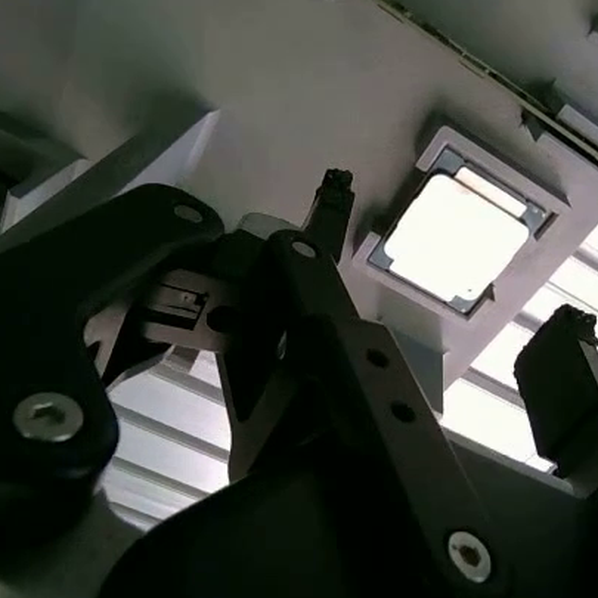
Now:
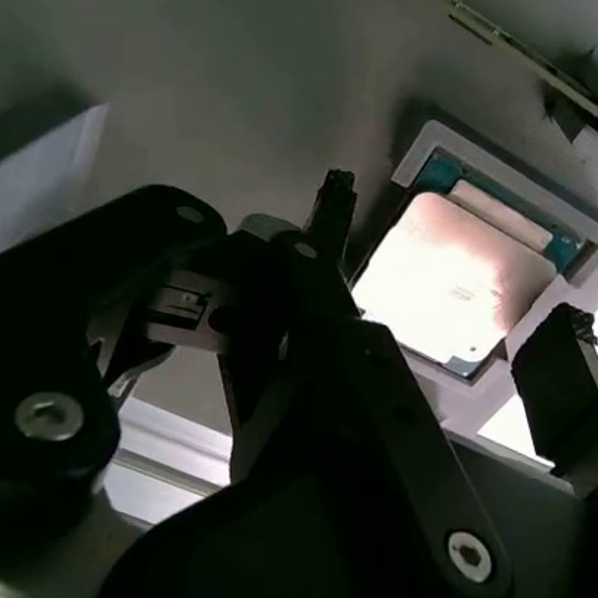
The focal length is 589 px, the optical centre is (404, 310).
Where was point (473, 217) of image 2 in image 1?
[472, 193]
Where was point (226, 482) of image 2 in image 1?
hidden
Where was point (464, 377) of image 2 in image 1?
[462, 313]
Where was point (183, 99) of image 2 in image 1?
[273, 108]
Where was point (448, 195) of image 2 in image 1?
[454, 177]
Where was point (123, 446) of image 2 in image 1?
[195, 375]
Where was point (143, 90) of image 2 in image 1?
[246, 101]
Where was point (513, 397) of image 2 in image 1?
[499, 336]
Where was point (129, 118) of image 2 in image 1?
[233, 120]
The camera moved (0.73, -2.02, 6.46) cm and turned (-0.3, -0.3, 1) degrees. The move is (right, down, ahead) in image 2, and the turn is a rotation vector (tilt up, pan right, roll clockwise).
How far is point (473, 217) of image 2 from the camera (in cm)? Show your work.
In image 1: (472, 193)
Lens distortion: small
With the camera's turn undone = (472, 193) rotated by (0.3, 0.3, -1) degrees = (473, 189)
Parallax in y = 189 - 217 = -28 px
Pixels from centre = 189 - 310 = -121 px
Depth = (focal length * move down - pixels from centre * move ahead) / parallax = (589 * (-2.02) - (-121) * 6.46) / (-28) = (-1189.78 - (-781.66)) / (-28) = -408.12 / (-28) = 14.6 cm
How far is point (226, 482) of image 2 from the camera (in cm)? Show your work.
In image 1: hidden, so can't triangulate
Depth ~ 23.5 cm
